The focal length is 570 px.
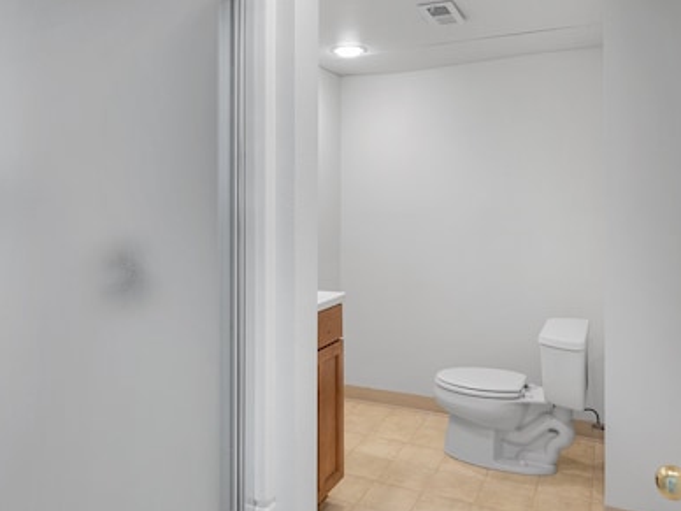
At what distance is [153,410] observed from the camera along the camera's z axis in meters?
1.17

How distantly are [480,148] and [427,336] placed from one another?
1.35 meters

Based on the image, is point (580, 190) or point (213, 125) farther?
point (580, 190)

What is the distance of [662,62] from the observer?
2372mm

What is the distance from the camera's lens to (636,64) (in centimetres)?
242

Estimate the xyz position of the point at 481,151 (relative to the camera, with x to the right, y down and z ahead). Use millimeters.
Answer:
(957, -709, 3845)

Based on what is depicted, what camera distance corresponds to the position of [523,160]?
147 inches

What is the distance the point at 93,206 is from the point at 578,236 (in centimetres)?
325

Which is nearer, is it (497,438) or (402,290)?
(497,438)

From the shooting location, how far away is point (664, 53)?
2.37m

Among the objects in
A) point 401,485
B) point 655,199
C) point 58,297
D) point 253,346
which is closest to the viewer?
point 58,297

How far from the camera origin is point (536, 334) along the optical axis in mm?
3759

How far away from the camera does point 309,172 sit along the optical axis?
1.56 m

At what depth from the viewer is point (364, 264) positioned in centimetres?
427

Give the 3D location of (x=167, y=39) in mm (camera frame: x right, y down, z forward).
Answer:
(-360, -451, 1152)

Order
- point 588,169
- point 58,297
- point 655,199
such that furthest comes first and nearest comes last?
point 588,169
point 655,199
point 58,297

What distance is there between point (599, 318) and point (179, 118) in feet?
10.3

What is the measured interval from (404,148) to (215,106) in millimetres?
2913

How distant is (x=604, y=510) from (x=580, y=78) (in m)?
2.42

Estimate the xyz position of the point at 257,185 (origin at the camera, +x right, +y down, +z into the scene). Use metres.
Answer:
(-0.21, -0.18, 1.44)

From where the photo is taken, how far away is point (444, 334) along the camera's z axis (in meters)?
4.03

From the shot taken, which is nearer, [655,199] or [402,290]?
[655,199]

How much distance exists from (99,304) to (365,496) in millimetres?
2255
